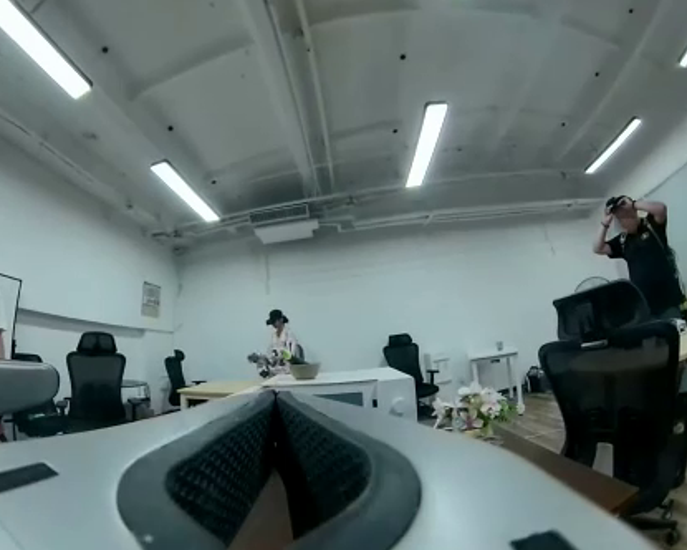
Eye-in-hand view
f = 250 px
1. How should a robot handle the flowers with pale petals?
Gently, by the stems or container
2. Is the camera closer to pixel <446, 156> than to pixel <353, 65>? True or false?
False
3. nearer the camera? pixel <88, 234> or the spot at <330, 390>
The spot at <330, 390> is nearer the lens.
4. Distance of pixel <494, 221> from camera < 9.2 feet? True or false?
False
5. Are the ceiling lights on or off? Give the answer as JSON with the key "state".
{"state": "on"}
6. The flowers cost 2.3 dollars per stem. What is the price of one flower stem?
2.3 dollars
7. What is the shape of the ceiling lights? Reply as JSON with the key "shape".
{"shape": "long rectangle"}
